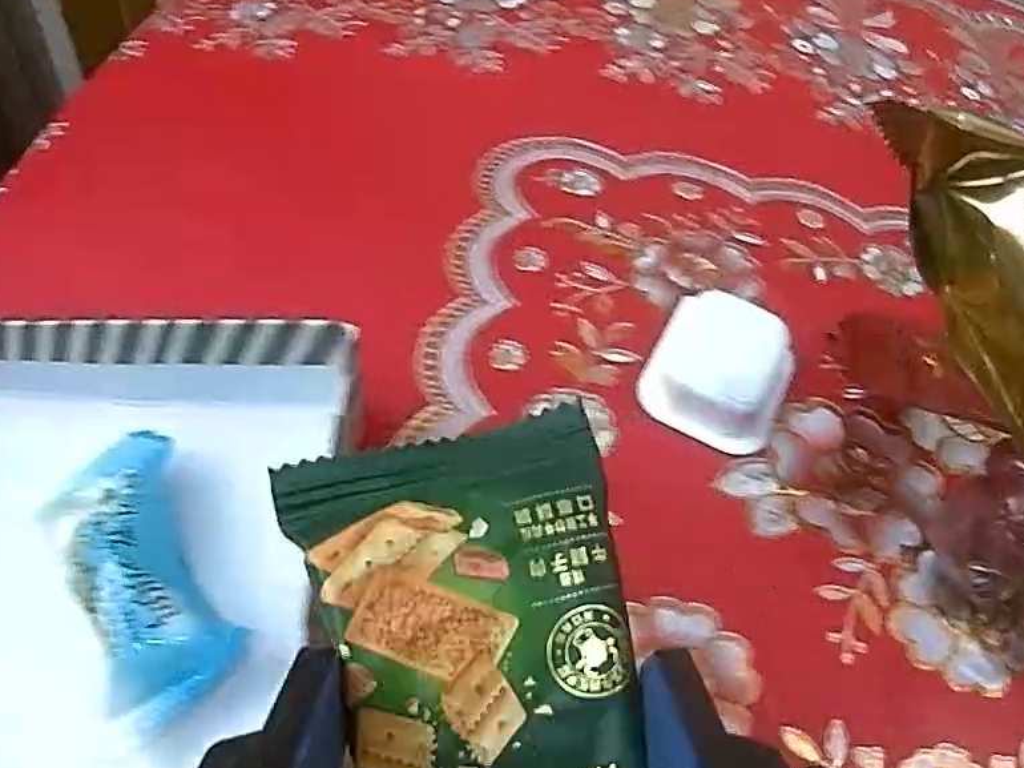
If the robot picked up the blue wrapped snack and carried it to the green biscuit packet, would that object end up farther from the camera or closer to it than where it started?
closer
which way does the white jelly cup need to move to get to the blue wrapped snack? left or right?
left
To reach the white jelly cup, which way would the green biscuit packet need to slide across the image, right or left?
right
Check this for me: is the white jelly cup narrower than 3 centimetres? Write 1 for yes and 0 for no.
0
